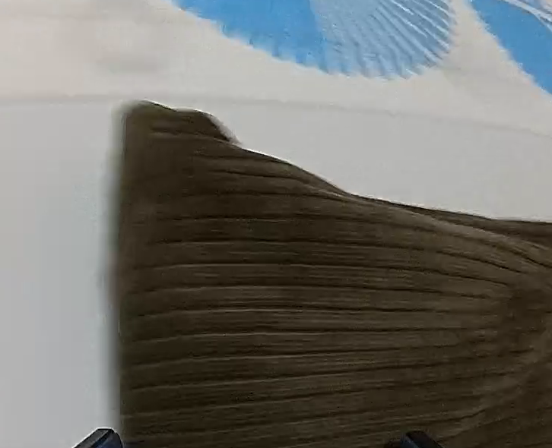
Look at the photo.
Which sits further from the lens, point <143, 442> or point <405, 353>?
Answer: point <405, 353>
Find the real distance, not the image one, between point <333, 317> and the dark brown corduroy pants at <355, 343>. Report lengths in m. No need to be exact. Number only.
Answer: 0.01
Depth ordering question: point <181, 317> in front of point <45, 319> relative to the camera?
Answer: yes
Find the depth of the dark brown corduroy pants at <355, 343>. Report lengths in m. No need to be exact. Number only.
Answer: 0.16
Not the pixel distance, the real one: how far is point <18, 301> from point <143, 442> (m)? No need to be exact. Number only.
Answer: 0.08
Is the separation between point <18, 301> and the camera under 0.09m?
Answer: no
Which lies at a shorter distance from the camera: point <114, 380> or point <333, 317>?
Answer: point <333, 317>
